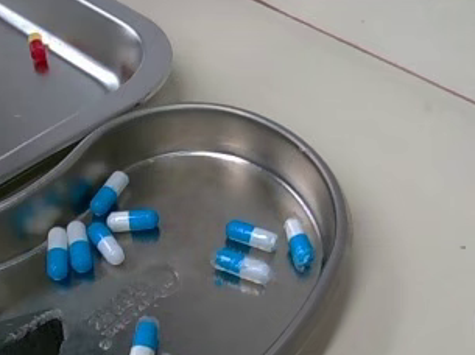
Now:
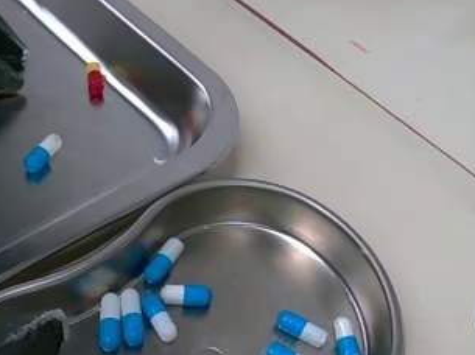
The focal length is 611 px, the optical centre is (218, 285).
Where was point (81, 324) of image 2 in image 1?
[31, 260]
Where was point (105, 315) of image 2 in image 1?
[51, 246]
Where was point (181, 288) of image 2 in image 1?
[126, 214]
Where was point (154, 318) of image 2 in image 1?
[100, 243]
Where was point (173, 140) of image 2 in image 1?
[112, 86]
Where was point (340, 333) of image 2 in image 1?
[290, 234]
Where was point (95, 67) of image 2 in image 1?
[36, 37]
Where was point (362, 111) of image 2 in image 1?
[305, 38]
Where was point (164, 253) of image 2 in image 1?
[108, 185]
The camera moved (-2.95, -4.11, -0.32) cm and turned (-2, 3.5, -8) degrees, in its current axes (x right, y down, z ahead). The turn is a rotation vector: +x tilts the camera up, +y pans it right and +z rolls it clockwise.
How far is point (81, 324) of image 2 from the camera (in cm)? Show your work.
In image 1: (31, 260)
Lens distortion: small
Corrected for the turn = (31, 260) rotated by (2, -3.5, 8) degrees = (-4, 209)
Disparity in y = 209 - 324 = -115 px
Pixels from centre = 209 - 285 = -76 px
Depth = (focal length × move down - pixels from centre × move ahead) / disparity = (611 × (-4.11) - (-76) × (-0.32)) / (-115) = (-2511.21 - 24.32) / (-115) = -2535.53 / (-115) = 22.0 cm
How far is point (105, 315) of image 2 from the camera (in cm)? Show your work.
In image 1: (51, 246)
Lens distortion: small
Corrected for the turn = (51, 246) rotated by (2, -3.5, 8) degrees = (18, 198)
Disparity in y = 198 - 315 = -117 px
Pixels from centre = 198 - 285 = -87 px
Depth = (focal length × move down - pixels from centre × move ahead) / disparity = (611 × (-4.11) - (-87) × (-0.32)) / (-117) = (-2511.21 - 27.84) / (-117) = -2539.05 / (-117) = 21.7 cm
